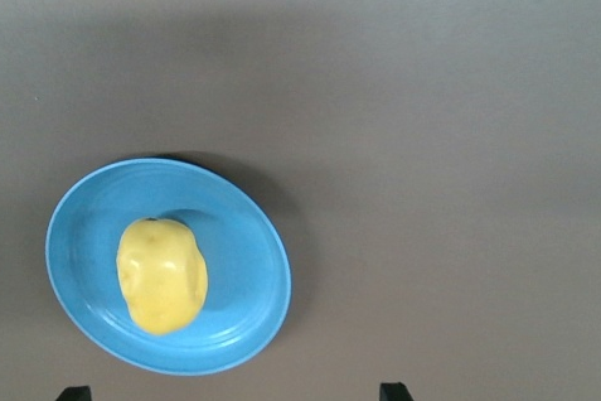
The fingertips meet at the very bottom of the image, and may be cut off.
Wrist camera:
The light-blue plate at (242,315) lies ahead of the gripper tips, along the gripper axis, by 9.6 in.
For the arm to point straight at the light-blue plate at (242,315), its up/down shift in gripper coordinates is 2.1 in down.
